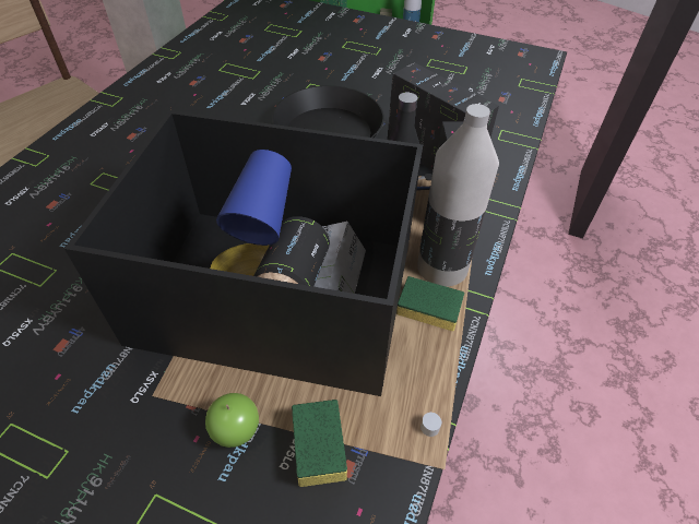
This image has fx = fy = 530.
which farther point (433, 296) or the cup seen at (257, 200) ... point (433, 296)
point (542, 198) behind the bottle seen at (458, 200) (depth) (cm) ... 152.5
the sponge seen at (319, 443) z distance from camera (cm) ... 66.6
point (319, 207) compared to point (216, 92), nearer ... point (319, 207)
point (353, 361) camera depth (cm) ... 69.4
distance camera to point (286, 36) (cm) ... 144.9
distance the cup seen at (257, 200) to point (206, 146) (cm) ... 24.4
